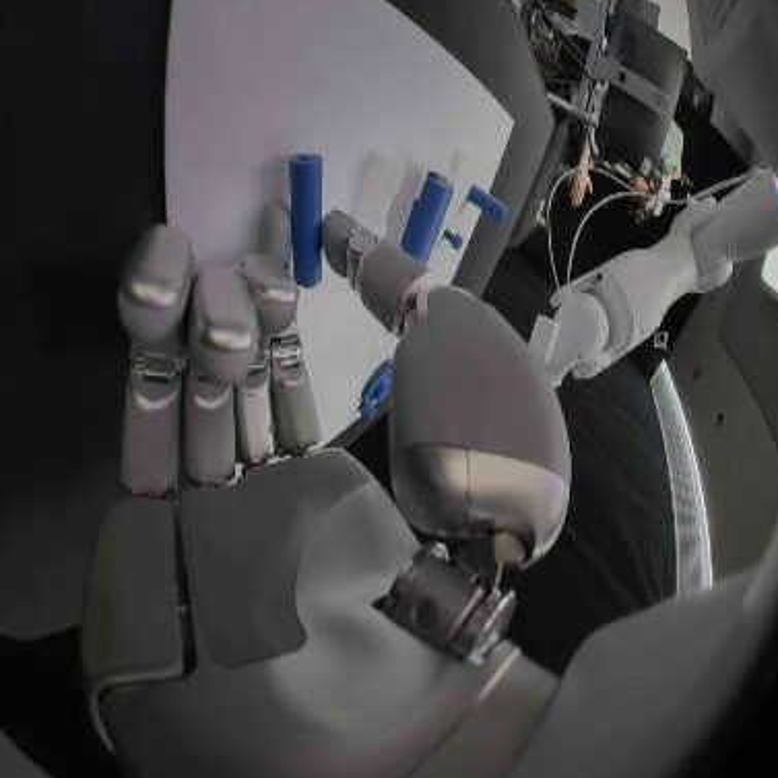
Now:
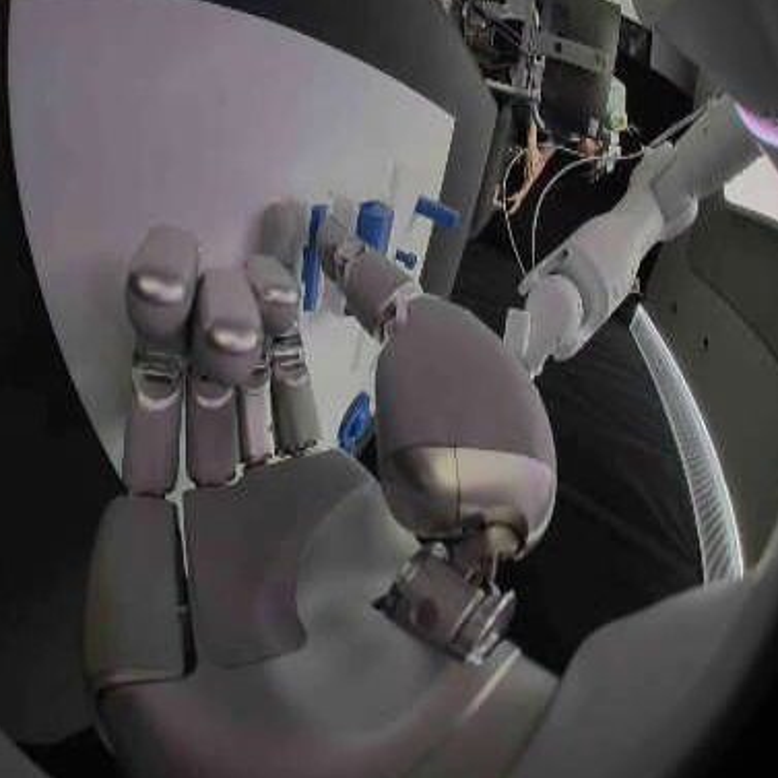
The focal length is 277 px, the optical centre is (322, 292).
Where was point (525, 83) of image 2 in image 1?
[584, 104]
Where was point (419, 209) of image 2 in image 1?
[471, 197]
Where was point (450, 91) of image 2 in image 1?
[514, 94]
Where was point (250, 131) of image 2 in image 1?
[351, 83]
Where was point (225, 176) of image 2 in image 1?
[326, 115]
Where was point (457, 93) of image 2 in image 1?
[519, 98]
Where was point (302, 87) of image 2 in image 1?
[395, 58]
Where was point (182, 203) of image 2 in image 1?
[290, 127]
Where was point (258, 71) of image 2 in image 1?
[365, 35]
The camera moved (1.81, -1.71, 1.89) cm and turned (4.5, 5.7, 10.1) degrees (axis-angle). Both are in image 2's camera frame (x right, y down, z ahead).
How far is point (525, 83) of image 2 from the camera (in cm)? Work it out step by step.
In image 1: (584, 104)
Lens distortion: too large to triangulate
Depth by eye ~ 84.9 cm
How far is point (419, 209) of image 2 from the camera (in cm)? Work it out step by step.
In image 1: (471, 197)
Lens distortion: too large to triangulate
Depth by eye ~ 26.1 cm
